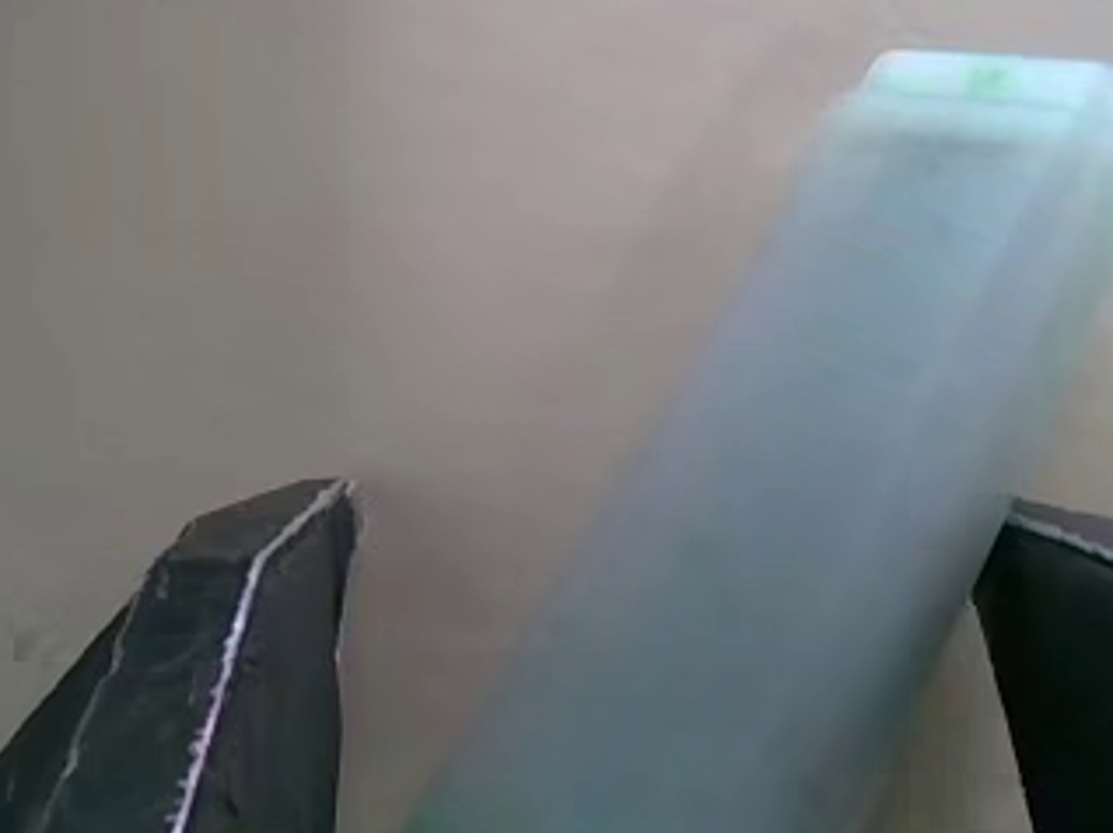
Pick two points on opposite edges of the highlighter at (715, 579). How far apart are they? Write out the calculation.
Real size ≈ 2.4 cm
Opposite edges: (598, 526), (926, 675)
Size in pixels = sqrt((926 - 598)^2 + (675 - 526)^2) = 360 px
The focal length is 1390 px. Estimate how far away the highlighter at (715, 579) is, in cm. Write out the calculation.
Distance = focal length * real size / size in pixels = 1390 * 2.4 / 360 = 9.3 cm
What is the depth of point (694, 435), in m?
0.098
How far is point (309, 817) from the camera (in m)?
0.082
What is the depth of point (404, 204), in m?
0.119
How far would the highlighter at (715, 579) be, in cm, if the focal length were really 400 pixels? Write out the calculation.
Distance = focal length * real size / size in pixels = 400 * 2.4 / 360 = 2.7 cm
